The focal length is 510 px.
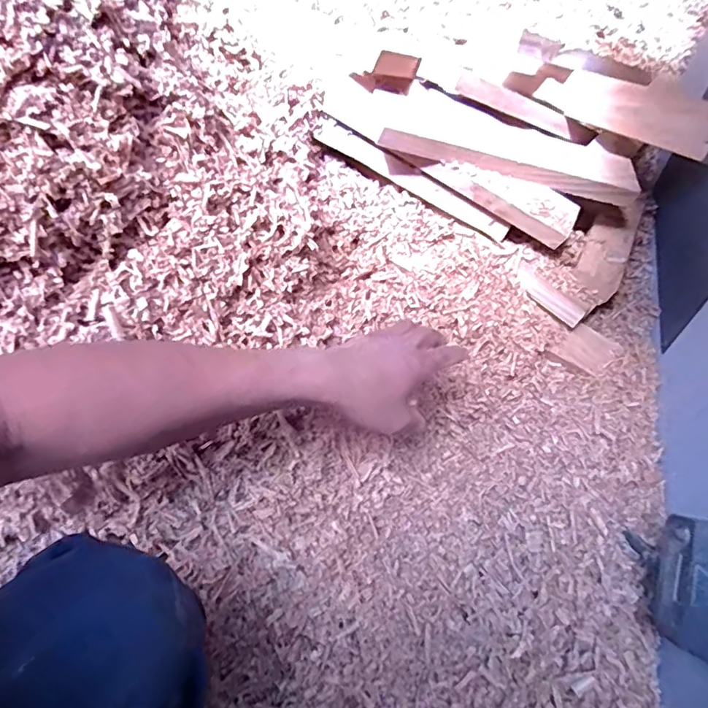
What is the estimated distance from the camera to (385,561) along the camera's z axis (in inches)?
21.32

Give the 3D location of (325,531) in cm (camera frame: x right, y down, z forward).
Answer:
(-2.9, 18.4, 52.7)

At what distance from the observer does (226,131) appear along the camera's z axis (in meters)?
0.562

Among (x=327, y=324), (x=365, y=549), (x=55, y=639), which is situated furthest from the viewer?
(x=327, y=324)

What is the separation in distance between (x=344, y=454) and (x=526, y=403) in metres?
0.269

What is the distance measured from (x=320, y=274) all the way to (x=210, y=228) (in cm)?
15.2

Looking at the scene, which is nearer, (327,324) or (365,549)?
(365,549)

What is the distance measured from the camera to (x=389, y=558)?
1.803 ft

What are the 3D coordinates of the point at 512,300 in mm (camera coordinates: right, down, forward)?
(213, -72, 685)

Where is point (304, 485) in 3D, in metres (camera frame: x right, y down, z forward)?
(-0.053, 0.139, 0.539)

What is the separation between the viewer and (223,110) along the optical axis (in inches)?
22.40

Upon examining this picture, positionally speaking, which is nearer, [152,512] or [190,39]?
[152,512]

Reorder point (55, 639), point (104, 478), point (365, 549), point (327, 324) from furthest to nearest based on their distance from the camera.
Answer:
point (327, 324)
point (365, 549)
point (104, 478)
point (55, 639)

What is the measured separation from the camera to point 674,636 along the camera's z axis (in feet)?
1.389

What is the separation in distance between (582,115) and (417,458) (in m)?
0.555

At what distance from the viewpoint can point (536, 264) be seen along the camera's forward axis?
2.226ft

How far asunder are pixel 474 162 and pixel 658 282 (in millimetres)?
346

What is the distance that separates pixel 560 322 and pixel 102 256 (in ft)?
1.851

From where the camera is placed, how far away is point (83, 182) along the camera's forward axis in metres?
0.443

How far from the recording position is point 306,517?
535 millimetres

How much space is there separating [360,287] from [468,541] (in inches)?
12.92

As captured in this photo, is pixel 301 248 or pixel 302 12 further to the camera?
pixel 302 12

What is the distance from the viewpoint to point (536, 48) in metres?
0.669
